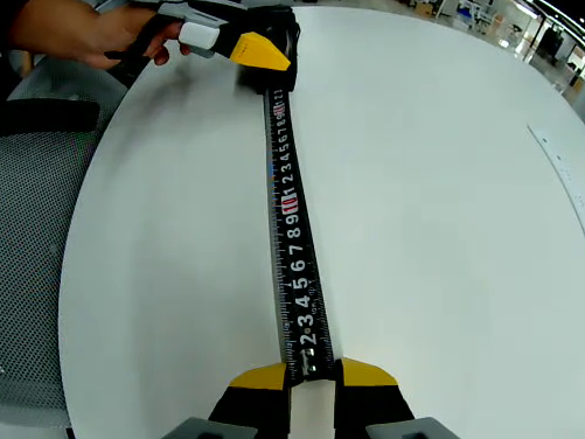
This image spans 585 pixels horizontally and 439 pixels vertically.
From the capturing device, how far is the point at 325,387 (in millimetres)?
111

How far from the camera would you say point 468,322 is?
11.9cm

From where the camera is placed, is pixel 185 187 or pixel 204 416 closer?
pixel 204 416

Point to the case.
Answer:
(280, 28)

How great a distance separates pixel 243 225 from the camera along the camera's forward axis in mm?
158

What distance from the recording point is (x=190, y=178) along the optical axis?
18.0 centimetres

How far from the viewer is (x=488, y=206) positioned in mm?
155

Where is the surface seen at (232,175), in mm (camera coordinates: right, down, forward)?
(-44, -33, 177)

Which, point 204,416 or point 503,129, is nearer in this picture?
point 204,416

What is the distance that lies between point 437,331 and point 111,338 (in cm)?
22.0

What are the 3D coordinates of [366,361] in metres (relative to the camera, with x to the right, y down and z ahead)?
(0.040, 0.078, 0.116)

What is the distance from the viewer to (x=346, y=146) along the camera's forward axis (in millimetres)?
183

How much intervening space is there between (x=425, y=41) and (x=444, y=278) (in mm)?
404

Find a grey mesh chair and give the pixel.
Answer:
[5,234]

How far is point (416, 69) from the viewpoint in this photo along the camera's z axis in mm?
244

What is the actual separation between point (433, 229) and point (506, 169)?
0.13 metres

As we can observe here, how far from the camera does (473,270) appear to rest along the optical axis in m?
0.13

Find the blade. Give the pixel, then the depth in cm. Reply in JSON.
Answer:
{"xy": [290, 234], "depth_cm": 13.4}

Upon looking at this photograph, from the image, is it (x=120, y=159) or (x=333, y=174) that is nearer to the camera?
(x=333, y=174)
